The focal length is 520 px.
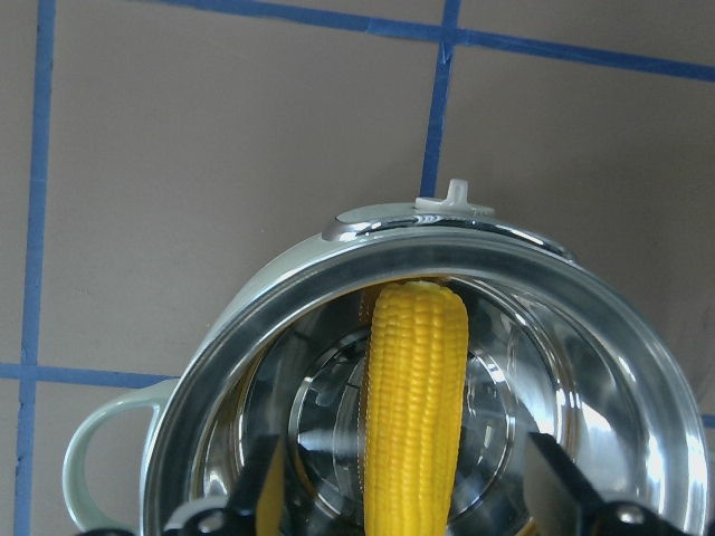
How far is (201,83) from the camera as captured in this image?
31.8 cm

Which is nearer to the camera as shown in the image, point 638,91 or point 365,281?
point 365,281

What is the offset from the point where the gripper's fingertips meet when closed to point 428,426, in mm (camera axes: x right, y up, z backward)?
(20, -17, -86)

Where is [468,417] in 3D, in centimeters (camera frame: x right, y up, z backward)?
(6.3, -8.9, -30.6)

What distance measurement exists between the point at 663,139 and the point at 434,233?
23.4cm

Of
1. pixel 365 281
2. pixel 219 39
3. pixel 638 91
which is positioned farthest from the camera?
pixel 638 91

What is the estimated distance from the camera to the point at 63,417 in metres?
0.33

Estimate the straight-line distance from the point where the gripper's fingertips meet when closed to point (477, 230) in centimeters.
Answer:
9.2

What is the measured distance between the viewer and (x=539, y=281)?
0.694 ft

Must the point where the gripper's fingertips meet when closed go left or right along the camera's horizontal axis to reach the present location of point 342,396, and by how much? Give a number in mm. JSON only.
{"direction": "left", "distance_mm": 23}

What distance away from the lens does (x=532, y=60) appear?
33.1cm

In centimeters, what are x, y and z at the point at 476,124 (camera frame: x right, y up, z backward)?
(7.3, 9.2, -33.2)

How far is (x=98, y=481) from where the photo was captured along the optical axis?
0.34m

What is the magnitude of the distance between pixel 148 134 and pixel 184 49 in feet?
0.18

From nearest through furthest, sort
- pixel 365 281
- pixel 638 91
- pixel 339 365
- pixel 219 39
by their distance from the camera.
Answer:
pixel 365 281, pixel 339 365, pixel 219 39, pixel 638 91

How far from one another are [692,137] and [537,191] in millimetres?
111

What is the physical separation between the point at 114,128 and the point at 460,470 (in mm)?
296

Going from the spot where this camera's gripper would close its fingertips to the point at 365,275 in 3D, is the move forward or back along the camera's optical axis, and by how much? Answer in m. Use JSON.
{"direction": "forward", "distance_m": 0.044}

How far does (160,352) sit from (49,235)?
99 mm

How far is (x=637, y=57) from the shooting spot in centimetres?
33.6

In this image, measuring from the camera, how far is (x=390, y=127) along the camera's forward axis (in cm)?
32.9

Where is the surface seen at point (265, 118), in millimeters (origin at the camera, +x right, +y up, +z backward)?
(-61, 93, -323)

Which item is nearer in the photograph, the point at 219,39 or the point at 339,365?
the point at 339,365

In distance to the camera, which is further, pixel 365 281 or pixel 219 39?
pixel 219 39

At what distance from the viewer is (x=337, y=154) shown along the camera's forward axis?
1.076 feet

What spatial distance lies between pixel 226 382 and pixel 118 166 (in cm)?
18.3

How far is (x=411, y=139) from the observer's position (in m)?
0.33
